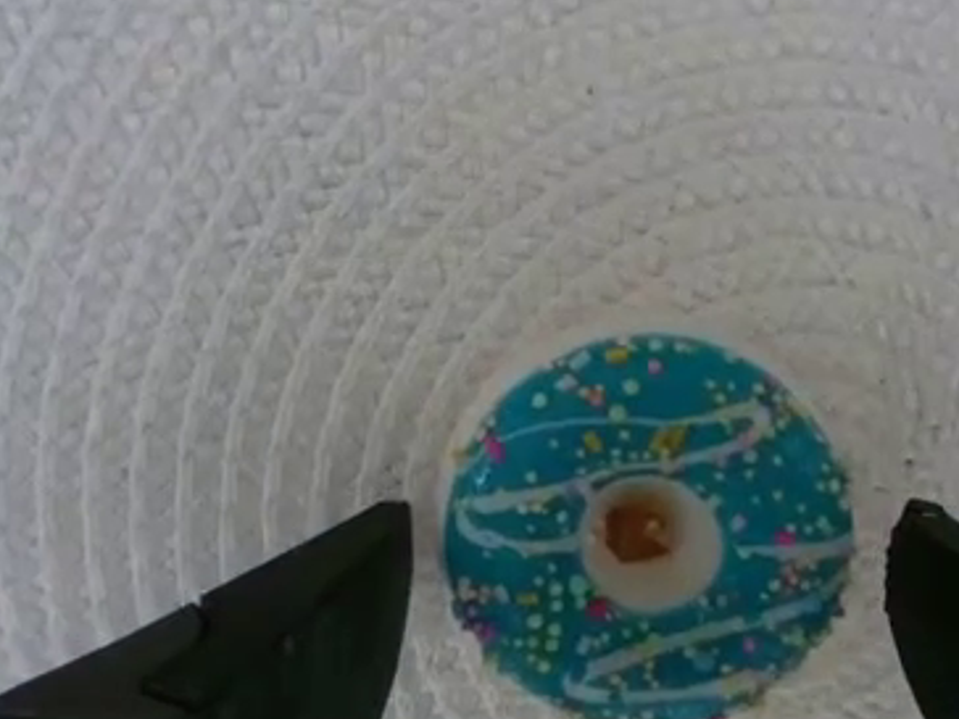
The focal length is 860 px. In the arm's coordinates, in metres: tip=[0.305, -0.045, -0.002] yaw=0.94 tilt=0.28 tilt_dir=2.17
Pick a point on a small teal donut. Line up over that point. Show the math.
Small teal donut: at (649, 562)
Going straight down, the gripper lands at: (650, 548)
Offset right in the image ~ -0.002 m
Offset up in the image ~ 0.003 m
Image right, in the arm's axes = (cos(yaw), sin(yaw)) = (cos(0.94), sin(0.94)) = (0.590, 0.808)
Image up, in the arm's axes = (-sin(yaw), cos(yaw)) = (-0.808, 0.590)
Move = offset right * image right + offset up * image up = -0.002 * (0.590, 0.808) + 0.003 * (-0.808, 0.590) = (-0.004, 0.000) m
Goal = tip + move = (0.305, -0.045) + (-0.004, 0.000) = (0.301, -0.045) m
Distance to move = sqrt((-0.004)**2 + 0.000**2) = 0.004 m
Lined up before the move (within 0.02 m)? 0.004 < 0.02, so yes
